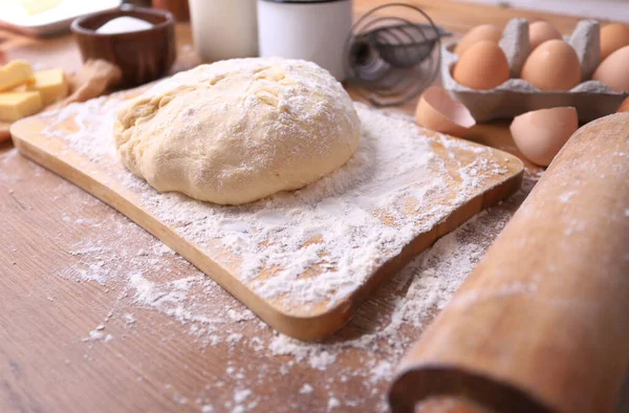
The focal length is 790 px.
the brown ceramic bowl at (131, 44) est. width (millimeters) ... 110
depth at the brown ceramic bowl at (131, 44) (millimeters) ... 797
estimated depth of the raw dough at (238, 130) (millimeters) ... 574
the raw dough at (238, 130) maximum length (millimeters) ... 181
